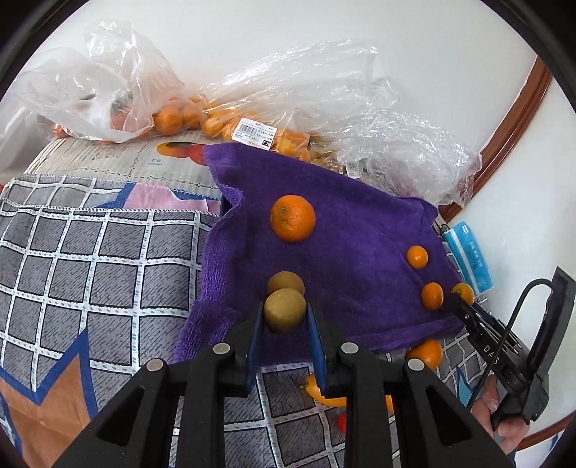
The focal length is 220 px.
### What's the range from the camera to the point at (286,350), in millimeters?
Around 145 mm.

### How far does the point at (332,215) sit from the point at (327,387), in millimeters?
Around 221 mm.

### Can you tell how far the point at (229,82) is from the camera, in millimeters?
Around 235 mm.

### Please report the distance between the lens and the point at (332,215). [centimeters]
Around 26.2 cm.

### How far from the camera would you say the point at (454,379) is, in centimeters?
Around 18.9 cm.

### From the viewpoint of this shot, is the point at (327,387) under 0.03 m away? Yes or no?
No.

